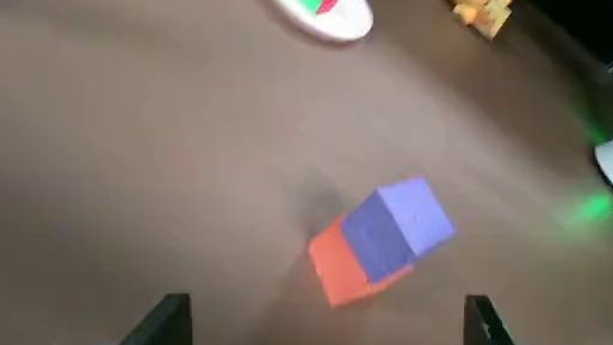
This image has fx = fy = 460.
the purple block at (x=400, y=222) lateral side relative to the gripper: right
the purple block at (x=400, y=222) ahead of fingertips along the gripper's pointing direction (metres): 0.200
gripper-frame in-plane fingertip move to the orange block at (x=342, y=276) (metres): 0.008 left, 0.091 down
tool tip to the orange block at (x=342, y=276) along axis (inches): 9.6
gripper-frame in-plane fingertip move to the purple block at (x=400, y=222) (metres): 0.039 right, 0.029 down
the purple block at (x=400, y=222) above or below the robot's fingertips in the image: above
